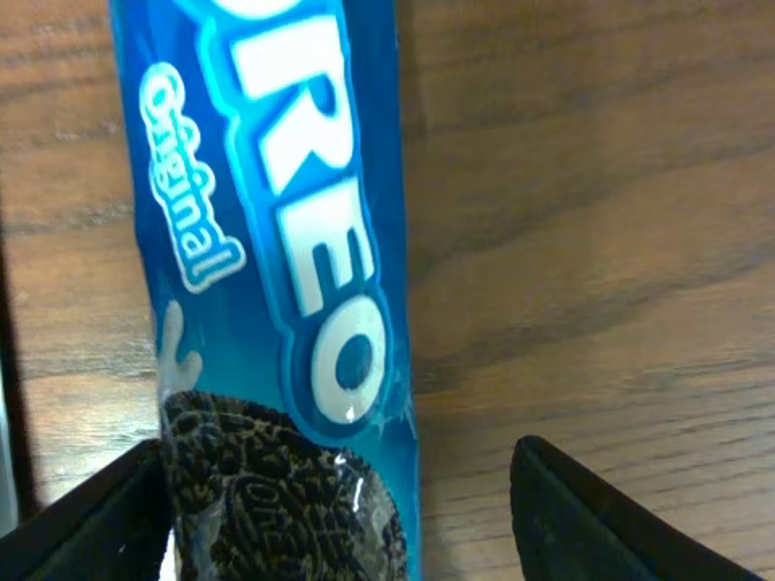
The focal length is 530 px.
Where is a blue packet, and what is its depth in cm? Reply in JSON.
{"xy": [259, 79], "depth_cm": 7.1}
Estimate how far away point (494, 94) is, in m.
0.11
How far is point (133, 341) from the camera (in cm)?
11.2
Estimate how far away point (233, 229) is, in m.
0.07
